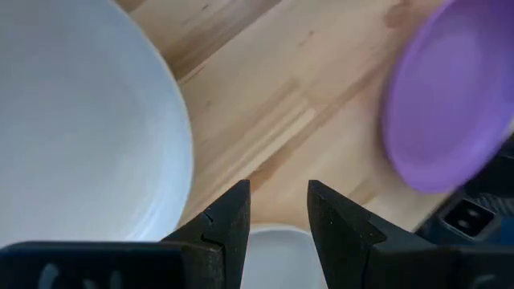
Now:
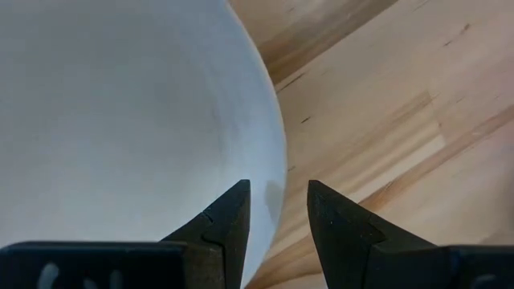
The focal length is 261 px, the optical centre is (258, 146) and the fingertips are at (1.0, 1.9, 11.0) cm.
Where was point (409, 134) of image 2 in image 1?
[288, 109]
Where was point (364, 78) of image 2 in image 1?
[246, 71]
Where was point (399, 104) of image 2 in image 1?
[276, 88]
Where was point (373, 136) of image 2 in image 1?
[260, 113]
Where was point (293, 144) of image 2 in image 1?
[199, 124]
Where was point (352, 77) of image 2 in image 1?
[237, 71]
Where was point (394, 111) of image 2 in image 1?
[273, 93]
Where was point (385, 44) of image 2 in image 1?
[257, 46]
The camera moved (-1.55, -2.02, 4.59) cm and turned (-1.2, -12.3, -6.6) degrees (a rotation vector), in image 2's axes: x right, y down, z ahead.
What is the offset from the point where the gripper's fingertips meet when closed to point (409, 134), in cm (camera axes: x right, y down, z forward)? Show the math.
Match in image 1: (288, 109)
Lens distortion: small
With the camera's turn undone = (288, 109) rotated by (1.2, 12.3, 6.6) degrees = (352, 109)
Disparity in x = 352 - 409 = -57 px
Pixels from centre = 352 - 258 = 94 px
Depth = (focal length * move right - pixels from centre * move ahead) / disparity = (261 * (-1.55) - 94 * 4.59) / (-57) = (-404.55 - 431.46) / (-57) = -836.01 / (-57) = 14.7 cm
Right of the camera = (x - centre x) * depth / focal length = (409 - 258) * 14.7 / 261 = 8.5 cm
Down from the camera = (y - centre y) * depth / focal length = (134 - 146) * 14.7 / 261 = -0.7 cm
Offset = (right, down, depth) - fingertips = (8.5, -0.7, 14.7) - (1.0, 1.9, 11.0) = (7.5, -2.6, 3.7) cm
If I closed now, would that point be between the fingertips? no
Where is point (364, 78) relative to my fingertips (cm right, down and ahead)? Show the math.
Match in image 1: (246, 71)
Lens distortion: small
With the camera's turn undone = (246, 71) rotated by (1.2, 12.3, 6.6) degrees = (312, 66)
Disparity in x = 312 - 364 = -52 px
Pixels from centre = 312 - 258 = 54 px
Depth = (focal length * move right - pixels from centre * move ahead) / disparity = (261 * (-1.55) - 54 * 4.59) / (-52) = (-404.55 - 247.86) / (-52) = -652.41 / (-52) = 12.5 cm
Right of the camera = (x - centre x) * depth / focal length = (364 - 258) * 12.5 / 261 = 5.1 cm
Down from the camera = (y - centre y) * depth / focal length = (78 - 146) * 12.5 / 261 = -3.3 cm
Offset = (right, down, depth) - fingertips = (5.1, -3.3, 12.5) - (1.0, 1.9, 11.0) = (4.1, -5.2, 1.5) cm
If I closed now, would that point be between the fingertips? no
